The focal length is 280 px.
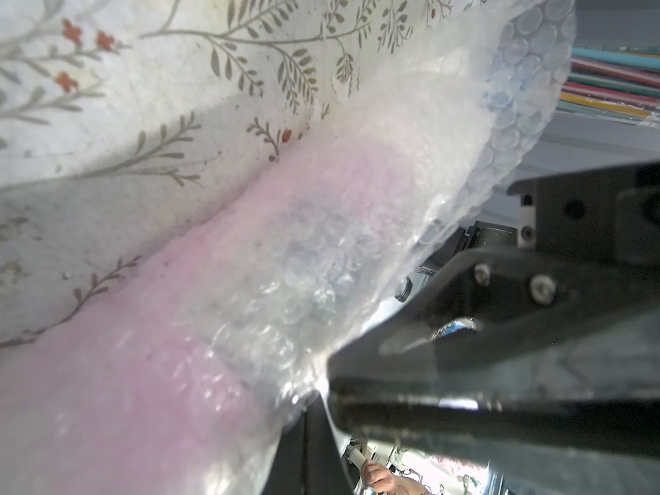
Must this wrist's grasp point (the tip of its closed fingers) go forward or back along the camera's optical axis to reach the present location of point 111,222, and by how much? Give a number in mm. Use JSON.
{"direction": "back", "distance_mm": 19}

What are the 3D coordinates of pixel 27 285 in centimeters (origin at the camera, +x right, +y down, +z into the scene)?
(-7.8, 0.9, 6.4)

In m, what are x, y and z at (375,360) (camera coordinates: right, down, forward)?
(0.012, 0.028, 0.074)

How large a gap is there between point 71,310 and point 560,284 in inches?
5.35

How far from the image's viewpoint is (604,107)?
0.302m

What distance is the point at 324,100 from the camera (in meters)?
0.140

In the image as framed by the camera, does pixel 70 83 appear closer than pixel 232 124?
Yes

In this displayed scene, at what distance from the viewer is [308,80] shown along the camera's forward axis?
12.6 cm

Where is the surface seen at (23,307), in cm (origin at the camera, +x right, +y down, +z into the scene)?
(-8.0, 1.5, 6.4)

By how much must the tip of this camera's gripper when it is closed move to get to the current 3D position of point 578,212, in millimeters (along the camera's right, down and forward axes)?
(88, -61, 2)

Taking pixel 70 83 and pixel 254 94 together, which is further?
pixel 254 94

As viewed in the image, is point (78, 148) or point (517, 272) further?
point (517, 272)

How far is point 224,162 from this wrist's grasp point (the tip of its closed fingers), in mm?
87

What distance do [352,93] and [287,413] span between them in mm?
153

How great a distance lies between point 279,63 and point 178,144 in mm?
53

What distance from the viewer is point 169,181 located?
87mm

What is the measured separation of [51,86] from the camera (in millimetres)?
56

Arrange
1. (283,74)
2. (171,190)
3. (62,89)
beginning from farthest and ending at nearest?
(283,74) > (171,190) > (62,89)

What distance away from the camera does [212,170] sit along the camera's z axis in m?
0.099

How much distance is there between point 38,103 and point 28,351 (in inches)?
2.38

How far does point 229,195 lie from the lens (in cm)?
11.0

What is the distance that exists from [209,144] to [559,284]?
0.112 m

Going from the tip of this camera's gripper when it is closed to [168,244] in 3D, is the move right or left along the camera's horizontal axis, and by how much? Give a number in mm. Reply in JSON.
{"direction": "left", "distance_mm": 49}

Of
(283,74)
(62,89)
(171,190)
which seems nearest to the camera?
(62,89)

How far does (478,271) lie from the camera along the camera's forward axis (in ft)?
0.320

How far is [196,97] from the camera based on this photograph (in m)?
0.085

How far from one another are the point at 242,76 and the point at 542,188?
0.361ft
